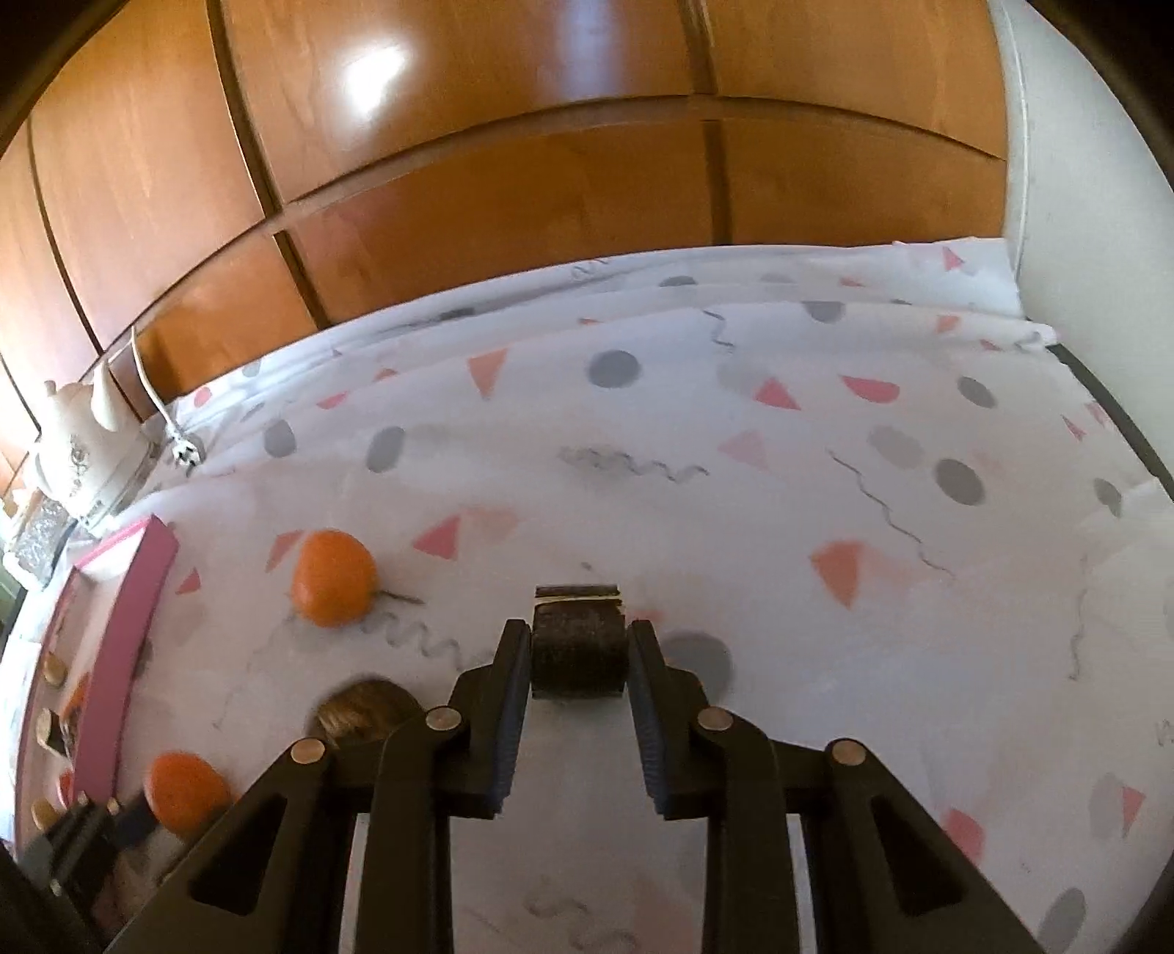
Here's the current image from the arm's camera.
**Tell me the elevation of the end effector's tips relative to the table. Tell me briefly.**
The drop is 0.6 in.

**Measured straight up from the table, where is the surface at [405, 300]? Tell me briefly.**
It's 1.0 in up.

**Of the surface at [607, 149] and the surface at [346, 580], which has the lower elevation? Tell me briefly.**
The surface at [346, 580] is lower.

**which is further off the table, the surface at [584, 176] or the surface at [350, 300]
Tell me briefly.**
It's the surface at [584, 176].

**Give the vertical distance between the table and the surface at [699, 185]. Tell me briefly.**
It's 3.2 in up.

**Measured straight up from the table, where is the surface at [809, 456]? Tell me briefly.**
It's 0.0 in up.

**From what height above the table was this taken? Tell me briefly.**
It's 5.3 in up.

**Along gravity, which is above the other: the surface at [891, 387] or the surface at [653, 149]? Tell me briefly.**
It's the surface at [653, 149].

